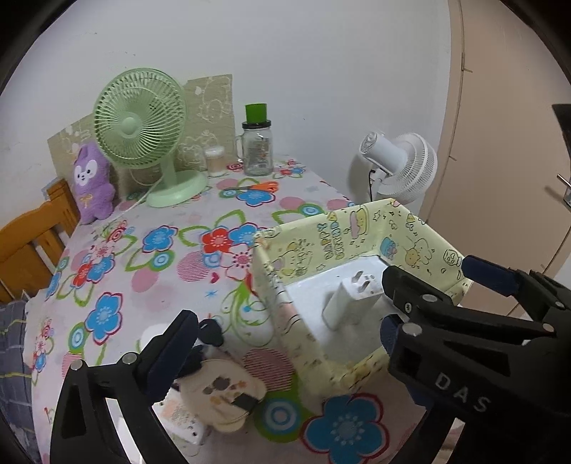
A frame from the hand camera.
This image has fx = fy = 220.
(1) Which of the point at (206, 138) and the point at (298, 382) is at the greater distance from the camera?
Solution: The point at (206, 138).
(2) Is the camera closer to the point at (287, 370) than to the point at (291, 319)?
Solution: No.
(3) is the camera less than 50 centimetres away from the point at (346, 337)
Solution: Yes.
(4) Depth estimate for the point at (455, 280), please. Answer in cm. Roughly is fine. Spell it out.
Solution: Nineteen centimetres.
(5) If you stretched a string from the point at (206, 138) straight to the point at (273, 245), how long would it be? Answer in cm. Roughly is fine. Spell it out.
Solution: Fifty centimetres.
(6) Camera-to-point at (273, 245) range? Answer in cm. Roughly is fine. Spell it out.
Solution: Twenty-two centimetres.
